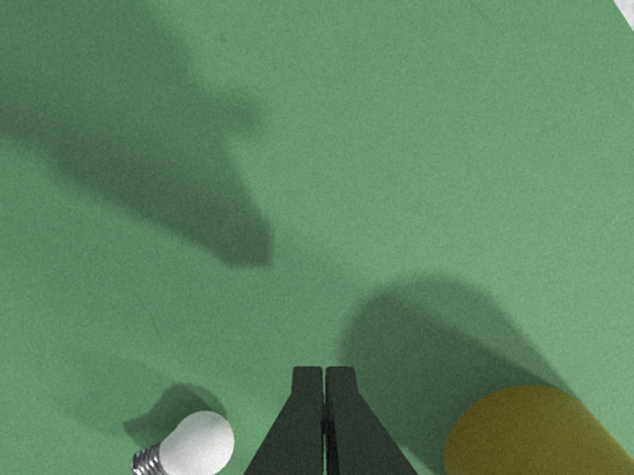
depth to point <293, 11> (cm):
16.4
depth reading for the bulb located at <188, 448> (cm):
18.1
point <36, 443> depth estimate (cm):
20.9
